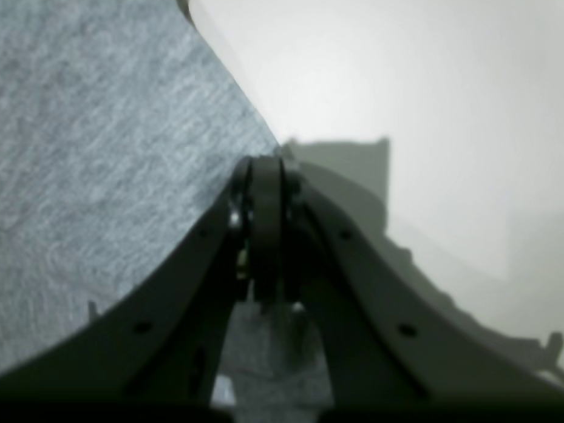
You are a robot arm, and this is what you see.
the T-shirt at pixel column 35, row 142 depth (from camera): 12.3cm
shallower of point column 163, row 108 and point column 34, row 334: Point column 163, row 108
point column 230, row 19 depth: 11.0cm
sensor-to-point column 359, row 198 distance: 11.9cm
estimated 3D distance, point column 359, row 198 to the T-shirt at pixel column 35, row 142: 12.3cm
